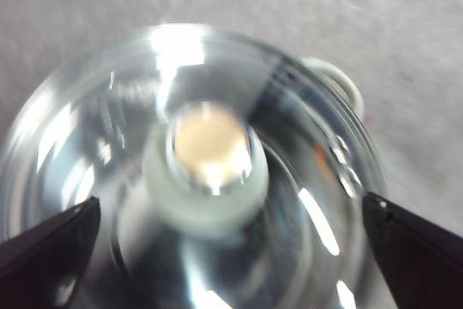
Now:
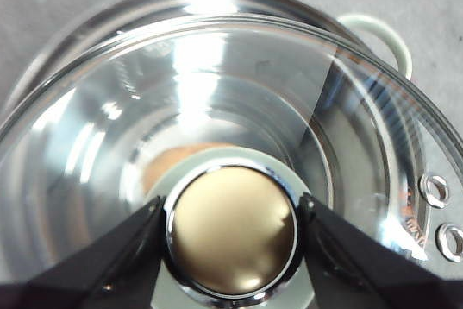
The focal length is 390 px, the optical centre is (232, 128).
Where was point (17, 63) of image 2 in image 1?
[5, 118]
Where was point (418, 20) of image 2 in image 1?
[370, 64]
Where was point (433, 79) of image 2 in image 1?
[387, 116]
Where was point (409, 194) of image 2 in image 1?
hidden
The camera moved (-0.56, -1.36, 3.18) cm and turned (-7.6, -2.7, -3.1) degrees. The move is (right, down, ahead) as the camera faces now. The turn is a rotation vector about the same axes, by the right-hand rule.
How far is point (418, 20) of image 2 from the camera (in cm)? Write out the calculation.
Match in image 1: (370, 64)
Lens distortion: small
Without the rotation = (370, 64) rotated by (7.6, 2.7, 3.1) degrees = (401, 16)
Parallax in x = 401 − 418 = -17 px
Pixels from centre = 401 − 232 = 169 px
Depth = (focal length × move right − pixels from centre × move ahead) ÷ parallax = (390 × (-0.56) − 169 × 3.18) ÷ (-17) = (-218.4 − 537.42) ÷ (-17) = -755.82 ÷ (-17) = 44.5 cm
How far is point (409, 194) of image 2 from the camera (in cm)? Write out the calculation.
Match in image 1: hidden, so can't triangulate
Estimated depth ≈ 23.6 cm
